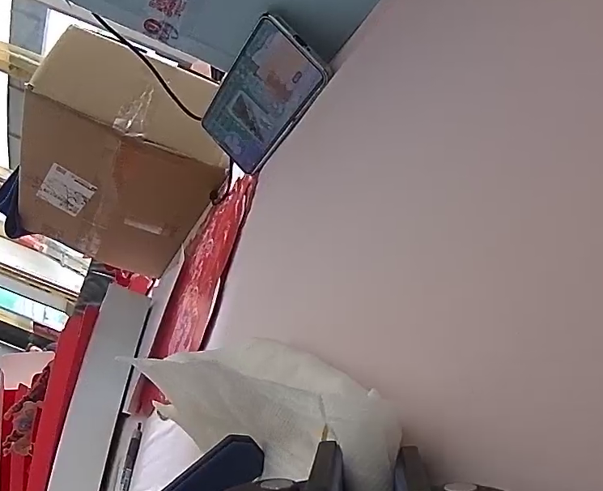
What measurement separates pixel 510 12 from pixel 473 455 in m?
0.177

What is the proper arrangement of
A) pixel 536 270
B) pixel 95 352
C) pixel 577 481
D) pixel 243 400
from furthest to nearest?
pixel 95 352 > pixel 243 400 > pixel 536 270 > pixel 577 481

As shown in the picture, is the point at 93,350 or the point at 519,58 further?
the point at 93,350

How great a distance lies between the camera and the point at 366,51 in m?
0.396

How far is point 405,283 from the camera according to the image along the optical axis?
0.723ft

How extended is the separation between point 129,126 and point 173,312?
0.239 meters

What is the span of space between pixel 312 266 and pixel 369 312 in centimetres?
8.7

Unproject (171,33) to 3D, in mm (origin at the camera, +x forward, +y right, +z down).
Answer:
(502, -117, -187)

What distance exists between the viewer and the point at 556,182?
0.160m

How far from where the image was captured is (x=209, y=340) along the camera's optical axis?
494mm

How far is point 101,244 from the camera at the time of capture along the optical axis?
3.255 ft

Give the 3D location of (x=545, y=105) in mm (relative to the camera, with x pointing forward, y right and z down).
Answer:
(178, 76, -46)

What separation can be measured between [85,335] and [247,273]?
50.7 cm

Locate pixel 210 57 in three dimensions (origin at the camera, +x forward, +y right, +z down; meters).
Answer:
(0.520, -0.084, -0.168)

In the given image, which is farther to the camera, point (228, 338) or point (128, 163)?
point (128, 163)

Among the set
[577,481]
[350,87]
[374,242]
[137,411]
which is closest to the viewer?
[577,481]

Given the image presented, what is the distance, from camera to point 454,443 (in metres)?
0.156

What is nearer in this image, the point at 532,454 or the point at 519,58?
the point at 532,454

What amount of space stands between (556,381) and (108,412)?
811mm

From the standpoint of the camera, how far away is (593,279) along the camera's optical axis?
0.434 ft

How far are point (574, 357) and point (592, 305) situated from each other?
13 millimetres

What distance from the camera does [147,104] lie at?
29.56 inches

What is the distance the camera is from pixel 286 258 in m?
0.378
